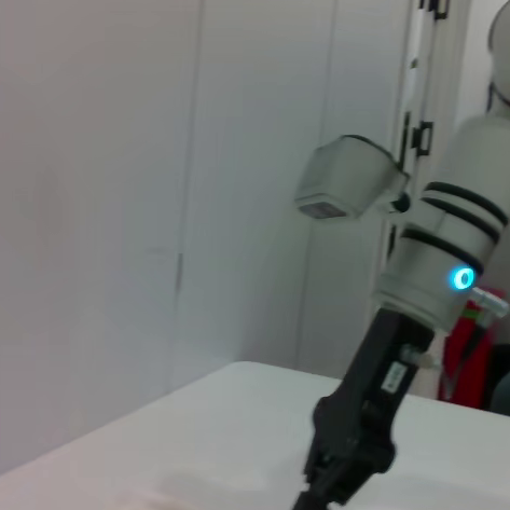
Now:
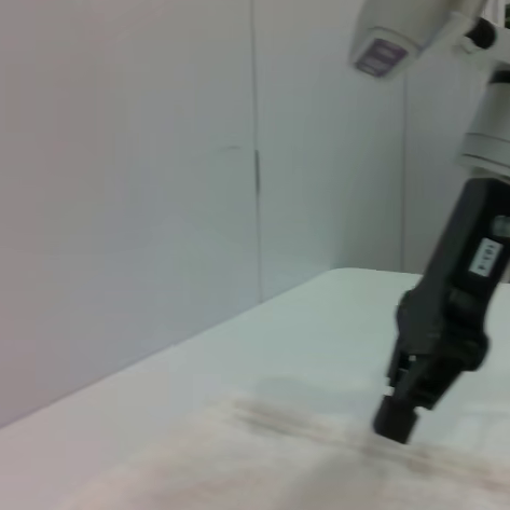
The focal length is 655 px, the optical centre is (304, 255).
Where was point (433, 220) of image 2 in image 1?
[329, 317]
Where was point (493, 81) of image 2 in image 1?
[405, 235]
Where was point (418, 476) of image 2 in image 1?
out of view
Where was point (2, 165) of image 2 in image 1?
out of view
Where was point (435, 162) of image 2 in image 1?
[333, 263]
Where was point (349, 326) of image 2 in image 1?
[253, 422]
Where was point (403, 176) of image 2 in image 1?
[305, 275]
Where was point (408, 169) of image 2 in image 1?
[309, 269]
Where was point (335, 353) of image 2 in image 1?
[240, 449]
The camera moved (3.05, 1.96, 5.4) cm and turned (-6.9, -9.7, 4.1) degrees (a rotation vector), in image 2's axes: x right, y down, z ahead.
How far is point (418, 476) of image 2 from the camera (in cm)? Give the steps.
In image 1: out of view, so can't triangulate
Depth ≈ 39.1 cm
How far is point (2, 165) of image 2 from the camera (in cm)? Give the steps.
In image 1: out of view, so can't triangulate
Depth ≈ 44.4 cm
